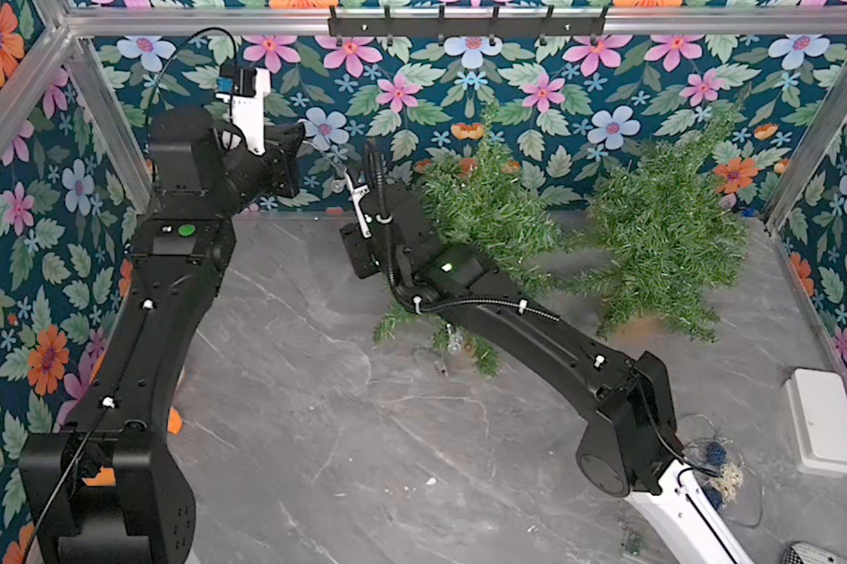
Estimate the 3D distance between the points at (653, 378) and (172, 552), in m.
0.442
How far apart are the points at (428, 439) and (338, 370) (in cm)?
18.3
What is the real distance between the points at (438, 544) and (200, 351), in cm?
48.7
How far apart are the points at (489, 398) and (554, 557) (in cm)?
24.2
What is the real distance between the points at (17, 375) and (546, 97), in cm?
89.2
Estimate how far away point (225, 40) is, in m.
0.990
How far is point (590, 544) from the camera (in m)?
0.855
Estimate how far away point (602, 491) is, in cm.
65.7
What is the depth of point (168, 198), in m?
0.620
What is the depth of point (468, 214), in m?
0.800
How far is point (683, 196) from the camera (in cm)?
79.9
